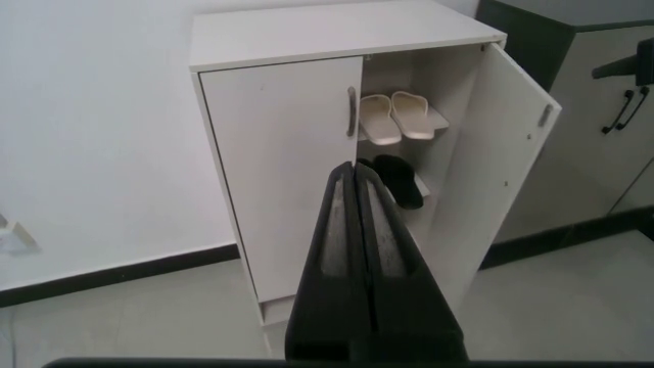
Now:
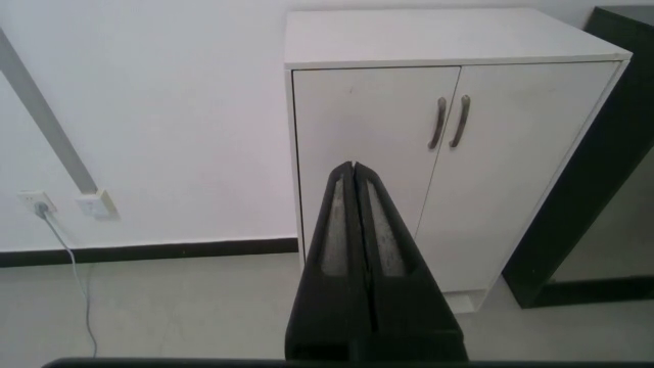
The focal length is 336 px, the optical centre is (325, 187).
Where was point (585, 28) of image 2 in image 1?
[475, 14]
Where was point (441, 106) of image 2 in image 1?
[352, 95]
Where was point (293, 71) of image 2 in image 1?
[200, 73]
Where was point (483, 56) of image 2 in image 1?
[381, 45]
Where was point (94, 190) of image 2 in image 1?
[4, 224]
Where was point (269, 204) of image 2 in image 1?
[207, 213]
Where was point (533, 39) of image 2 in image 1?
[426, 26]
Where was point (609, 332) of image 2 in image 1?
[534, 283]
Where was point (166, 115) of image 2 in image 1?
[77, 132]
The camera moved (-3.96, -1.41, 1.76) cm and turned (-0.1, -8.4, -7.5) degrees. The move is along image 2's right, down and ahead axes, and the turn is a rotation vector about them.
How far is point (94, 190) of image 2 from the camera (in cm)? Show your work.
In image 1: (4, 224)
Lens distortion: small
Corrected for the turn = (4, 224) rotated by (0.1, 8.4, 7.5) degrees = (85, 185)
Shift in x = 85 - 94 = -9 px, too small to triangulate
Estimated depth ≈ 94.0 cm
